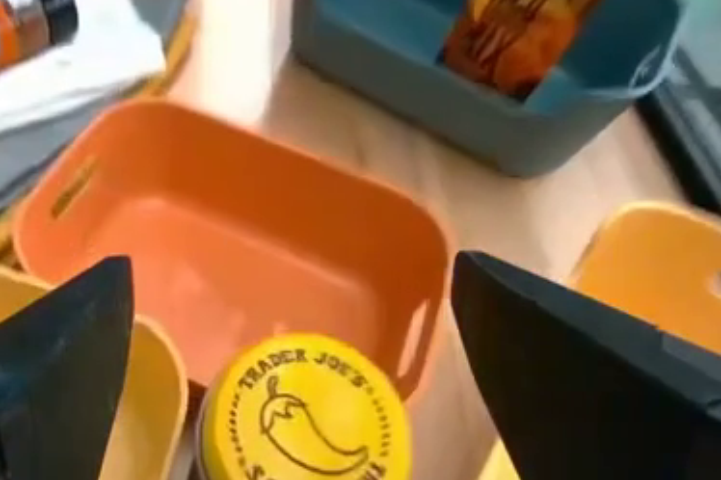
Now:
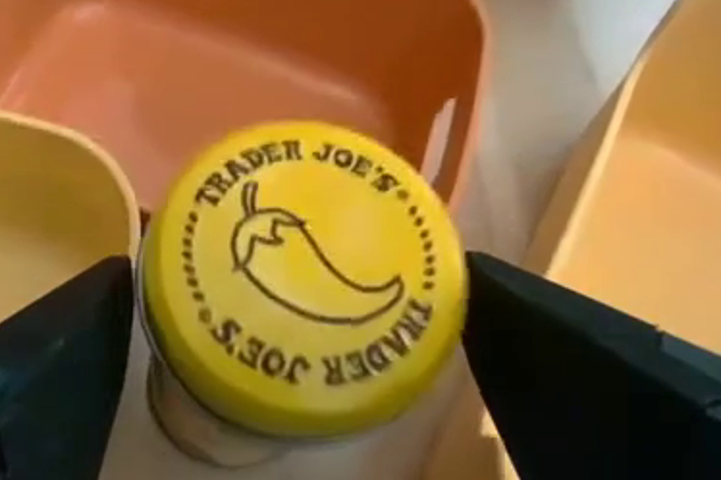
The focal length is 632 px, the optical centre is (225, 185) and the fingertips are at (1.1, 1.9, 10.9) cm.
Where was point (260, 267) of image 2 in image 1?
[277, 433]
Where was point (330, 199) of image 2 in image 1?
[323, 390]
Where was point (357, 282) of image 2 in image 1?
[338, 447]
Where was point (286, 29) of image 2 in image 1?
[303, 231]
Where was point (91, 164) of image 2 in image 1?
[153, 342]
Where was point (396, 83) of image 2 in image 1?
[385, 282]
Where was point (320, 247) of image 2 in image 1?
[316, 422]
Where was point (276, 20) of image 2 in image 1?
[296, 223]
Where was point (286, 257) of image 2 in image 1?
[294, 427]
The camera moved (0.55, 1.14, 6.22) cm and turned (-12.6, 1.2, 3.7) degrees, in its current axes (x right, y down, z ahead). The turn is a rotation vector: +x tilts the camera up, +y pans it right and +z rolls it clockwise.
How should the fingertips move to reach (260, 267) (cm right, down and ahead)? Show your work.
In image 1: (277, 433)
Lens distortion: small, but the point shifts too little to triangulate reliably
Estimated depth: about 9.0 cm
Right of the camera = (x - centre x) * depth / focal length = (260 - 225) * 9.0 / 632 = 0.5 cm
Down from the camera = (y - centre y) * depth / focal length = (267 - 185) * 9.0 / 632 = 1.2 cm
From the fingertips = (right, down, depth) - fingertips = (0.5, 1.2, 9.0) - (1.1, 1.9, 10.9) = (-0.6, -0.7, -1.9) cm
If I closed now, would that point be between the fingertips? maybe
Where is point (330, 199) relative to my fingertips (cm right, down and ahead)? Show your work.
In image 1: (323, 390)
Lens distortion: small
Corrected for the turn = (323, 390) rotated by (12.6, -1.2, -3.7) degrees = (314, 238)
Shift in y = 238 - 199 = 39 px
Pixels from centre = 238 - 185 = 53 px
Depth = (focal length * move down - pixels from centre * move ahead) / shift = (632 * 1.14 - 53 * 6.22) / 39 = (720.48 - 329.66) / 39 = 390.82 / 39 = 10.0 cm
Right of the camera = (x - centre x) * depth / focal length = (330 - 225) * 10.0 / 632 = 1.7 cm
Down from the camera = (y - centre y) * depth / focal length = (199 - 185) * 10.0 / 632 = 0.2 cm
From the fingertips = (right, down, depth) - fingertips = (1.7, 0.2, 10.0) - (1.1, 1.9, 10.9) = (0.6, -1.7, -0.9) cm
If I closed now, would that point be between the fingertips? no
